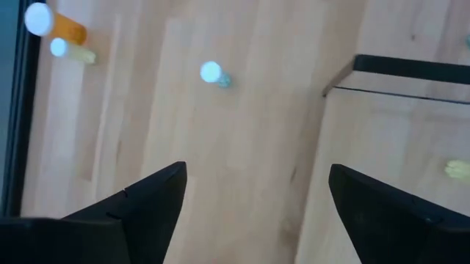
Per the wrist feed, pointing the jaws at the white cap located at (x=211, y=69) needs a move up.
Along the tool axis, the white cap located at (x=211, y=69) sits beyond the tool tip by 21.2 centimeters.
With respect to the fingers, the white cap located at (x=211, y=69) is located on the left.
